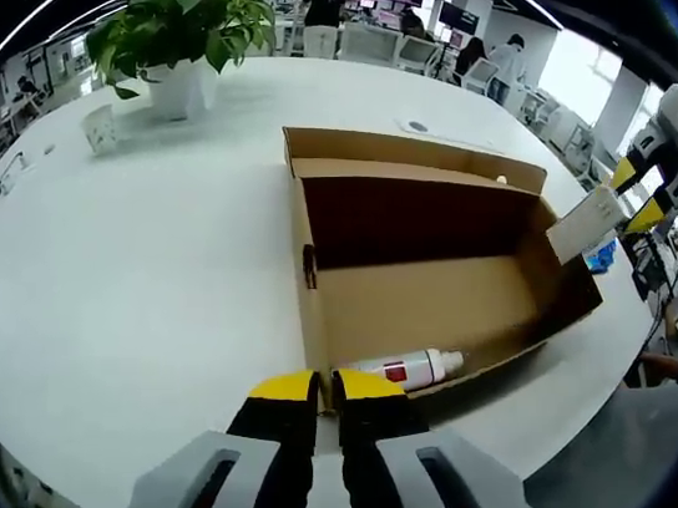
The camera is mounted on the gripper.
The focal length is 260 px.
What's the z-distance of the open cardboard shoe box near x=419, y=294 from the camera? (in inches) Depth: 9.6 inches.
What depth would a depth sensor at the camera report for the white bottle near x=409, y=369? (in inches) Depth: 6.7 inches.
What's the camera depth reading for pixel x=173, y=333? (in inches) Depth: 7.3 inches.
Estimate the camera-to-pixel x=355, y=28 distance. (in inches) The camera is 58.5 inches from pixel x=355, y=28.
